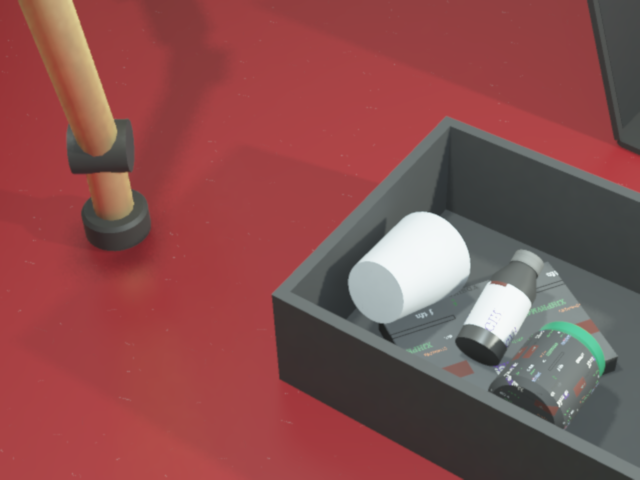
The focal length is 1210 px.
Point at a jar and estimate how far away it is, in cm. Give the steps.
Location: (552, 373)
Edge pixels: (520, 348), (588, 398)
Apparent span = sqrt((588 - 520)**2 + (398 - 348)**2) = 84 px
Real span ~ 7.1 cm
Distance = focal length * real span / apparent span = 1210 * 7.1 / 84 = 102.3 cm
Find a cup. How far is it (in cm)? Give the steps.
Location: (410, 268)
Edge pixels: (367, 316), (455, 230)
Apparent span = sqrt((455 - 367)**2 + (316 - 230)**2) = 123 px
Real span ~ 11.7 cm
Distance = focal length * real span / apparent span = 1210 * 11.7 / 123 = 115.1 cm
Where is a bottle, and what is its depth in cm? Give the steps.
Location: (500, 310)
Edge pixels: (472, 359), (532, 254)
Apparent span = sqrt((532 - 472)**2 + (359 - 254)**2) = 121 px
Real span ~ 11.4 cm
Distance = focal length * real span / apparent span = 1210 * 11.4 / 121 = 114.0 cm
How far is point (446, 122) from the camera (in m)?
1.237
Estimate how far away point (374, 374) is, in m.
1.053
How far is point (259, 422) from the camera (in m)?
1.123
